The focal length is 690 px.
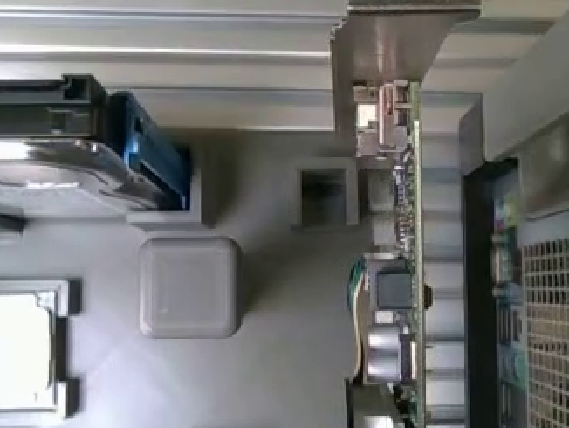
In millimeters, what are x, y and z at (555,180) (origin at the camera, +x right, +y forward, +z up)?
(99, 246, 12)

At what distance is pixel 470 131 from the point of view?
0.32 m

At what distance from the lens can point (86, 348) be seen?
0.34 metres

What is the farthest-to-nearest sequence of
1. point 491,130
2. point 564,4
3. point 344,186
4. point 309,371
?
point 564,4 > point 309,371 > point 344,186 > point 491,130

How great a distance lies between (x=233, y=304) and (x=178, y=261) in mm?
20

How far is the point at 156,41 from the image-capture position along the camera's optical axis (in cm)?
36.1

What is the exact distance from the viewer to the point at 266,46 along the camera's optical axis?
359 mm

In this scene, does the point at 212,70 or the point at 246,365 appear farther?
the point at 212,70

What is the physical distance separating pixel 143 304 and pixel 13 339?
0.15 metres

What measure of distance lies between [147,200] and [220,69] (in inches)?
4.03

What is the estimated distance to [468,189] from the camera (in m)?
0.33

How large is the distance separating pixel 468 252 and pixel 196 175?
0.441 ft

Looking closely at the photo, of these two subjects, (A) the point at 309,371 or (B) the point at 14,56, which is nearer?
(A) the point at 309,371

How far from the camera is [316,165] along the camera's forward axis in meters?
0.31

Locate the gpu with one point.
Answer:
(402, 240)

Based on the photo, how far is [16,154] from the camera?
0.20 m

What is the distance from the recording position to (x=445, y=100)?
0.35 meters

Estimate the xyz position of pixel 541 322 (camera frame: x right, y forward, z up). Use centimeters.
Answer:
(10.1, 26.5, -4.3)
